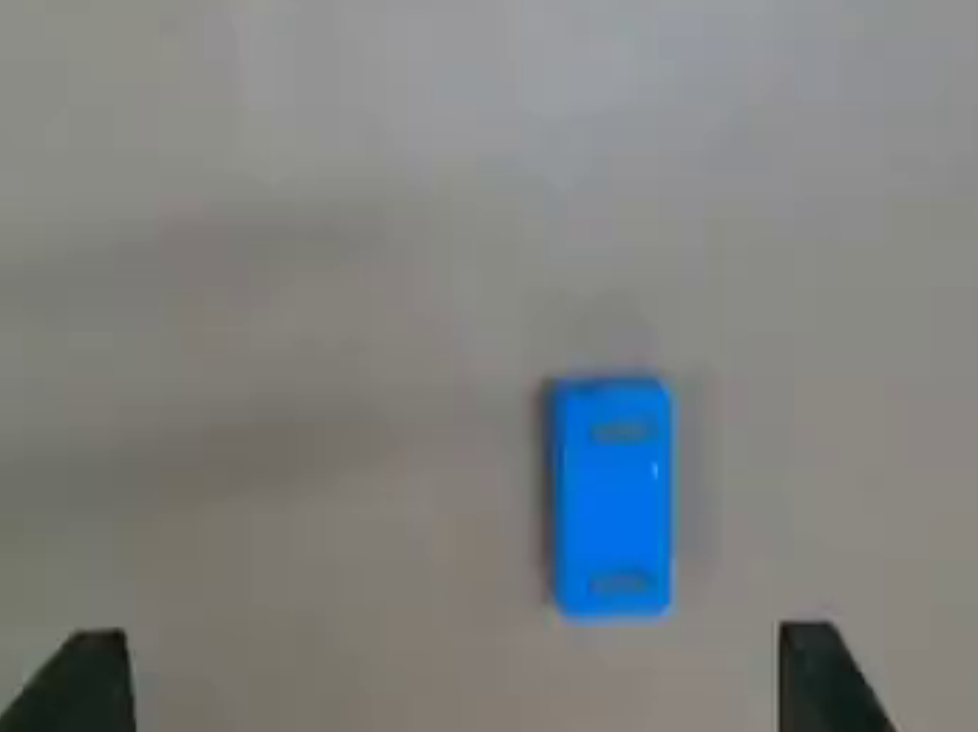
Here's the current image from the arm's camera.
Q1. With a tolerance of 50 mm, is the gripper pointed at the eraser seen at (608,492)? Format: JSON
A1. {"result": false}

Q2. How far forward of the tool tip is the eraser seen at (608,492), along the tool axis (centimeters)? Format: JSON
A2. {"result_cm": 33.2}

